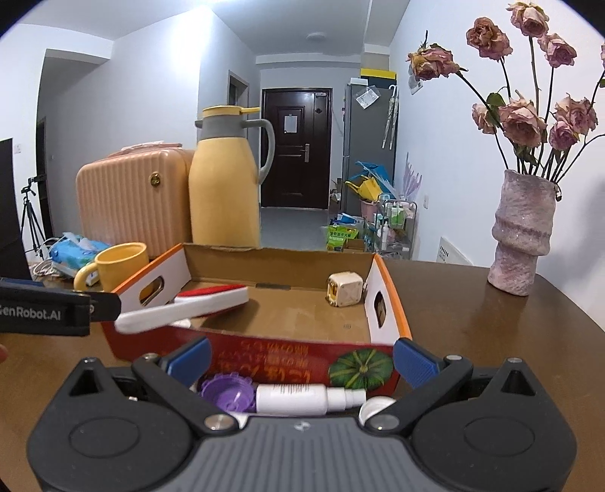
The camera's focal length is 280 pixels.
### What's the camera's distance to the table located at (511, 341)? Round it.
32 centimeters.

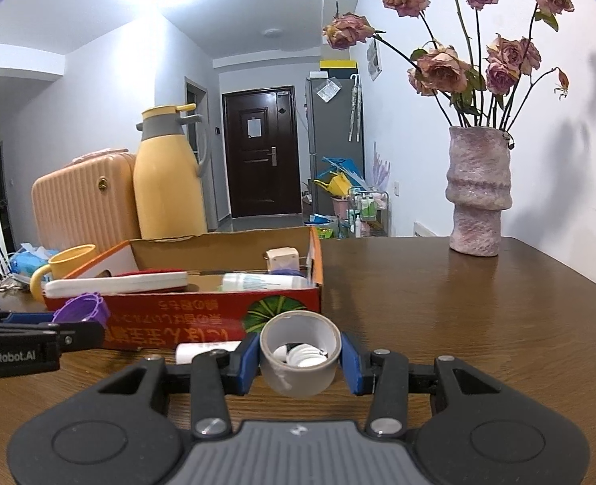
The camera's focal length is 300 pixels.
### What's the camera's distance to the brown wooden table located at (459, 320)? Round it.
29 centimeters.

